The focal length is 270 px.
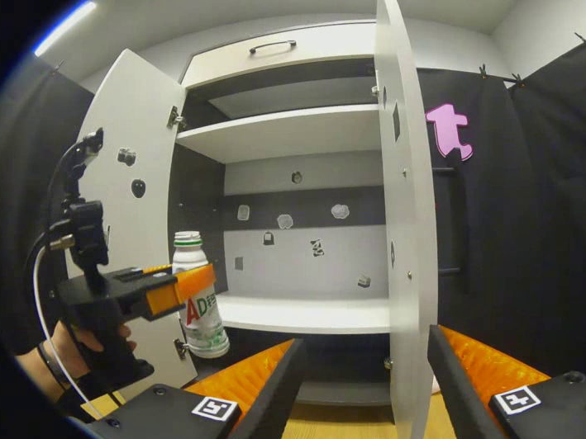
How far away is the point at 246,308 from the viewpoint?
0.608 metres

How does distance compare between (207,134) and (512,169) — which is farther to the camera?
(512,169)

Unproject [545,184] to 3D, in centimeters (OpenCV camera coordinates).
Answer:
(94.8, -16.7, 66.0)

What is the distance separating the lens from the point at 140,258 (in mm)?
449

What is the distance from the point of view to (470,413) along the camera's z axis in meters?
0.050

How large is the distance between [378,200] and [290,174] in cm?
28.4

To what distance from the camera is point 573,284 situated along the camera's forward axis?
520 millimetres

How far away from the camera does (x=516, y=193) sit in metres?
0.735

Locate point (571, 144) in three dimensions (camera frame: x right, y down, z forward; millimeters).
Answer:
(961, -329, 508)

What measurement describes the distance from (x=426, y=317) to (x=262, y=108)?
75.5 centimetres

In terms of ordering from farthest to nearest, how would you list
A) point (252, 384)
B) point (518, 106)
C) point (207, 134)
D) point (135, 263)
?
point (518, 106), point (207, 134), point (135, 263), point (252, 384)

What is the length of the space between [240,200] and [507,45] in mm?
2034

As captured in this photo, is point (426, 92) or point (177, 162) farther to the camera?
point (426, 92)

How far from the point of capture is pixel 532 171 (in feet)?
2.319

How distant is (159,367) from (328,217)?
0.643 m

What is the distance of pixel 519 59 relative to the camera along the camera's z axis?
3.018ft

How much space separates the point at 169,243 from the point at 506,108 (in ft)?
4.268

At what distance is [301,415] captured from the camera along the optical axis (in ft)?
1.657

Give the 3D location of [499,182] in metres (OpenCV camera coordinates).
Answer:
(0.763, -0.167, 0.763)

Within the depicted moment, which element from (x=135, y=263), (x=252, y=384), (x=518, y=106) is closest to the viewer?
(x=252, y=384)

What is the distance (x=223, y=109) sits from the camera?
0.719 metres

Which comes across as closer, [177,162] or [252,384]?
[252,384]

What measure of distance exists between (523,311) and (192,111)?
4.513 feet
